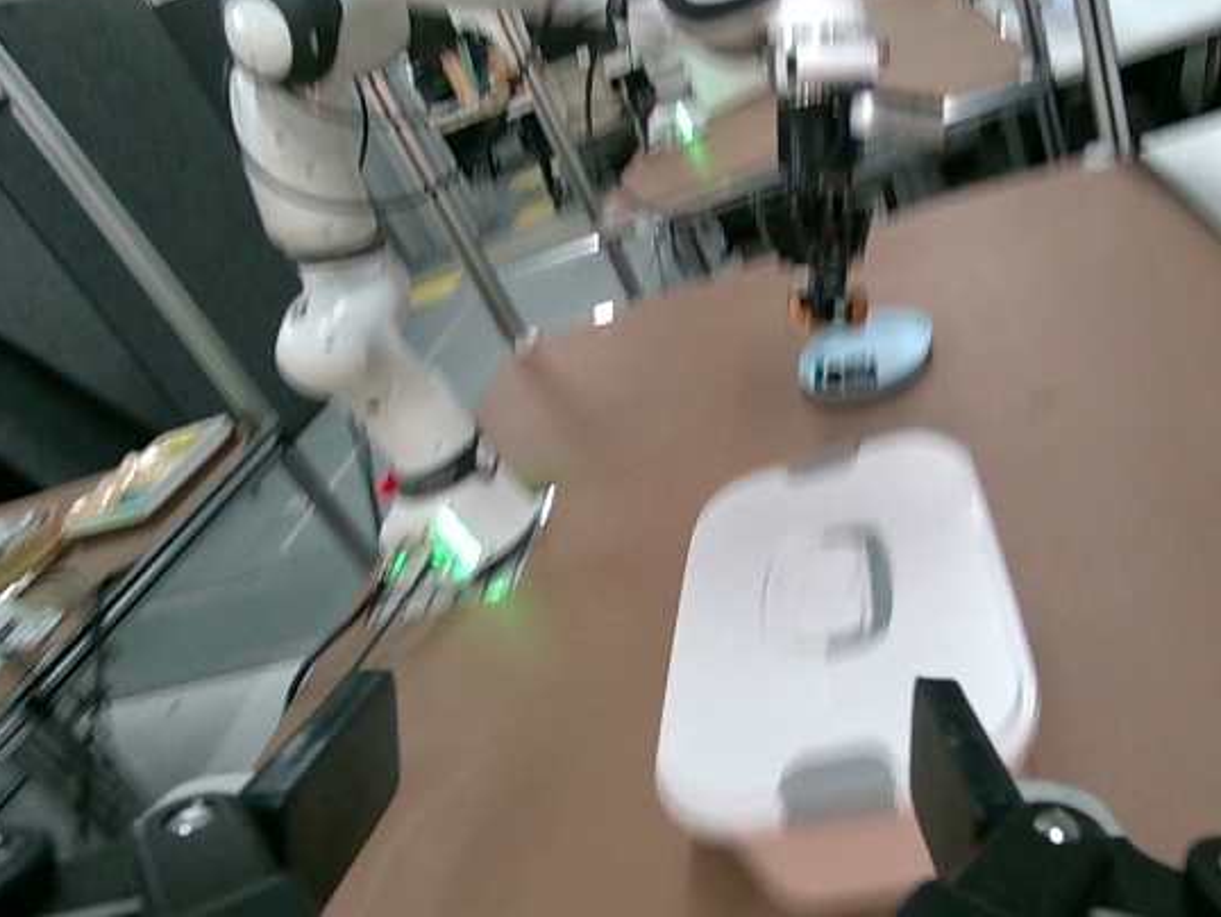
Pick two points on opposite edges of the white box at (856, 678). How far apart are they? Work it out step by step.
Physical size: about 23.1 cm
Endpoints: (661, 733), (1021, 632)
Apparent size = sqrt((1021 - 661)^2 + (733 - 632)^2) = 374 px
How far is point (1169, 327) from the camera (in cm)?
99.5
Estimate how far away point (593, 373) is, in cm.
148.7
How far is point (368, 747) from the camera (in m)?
0.14
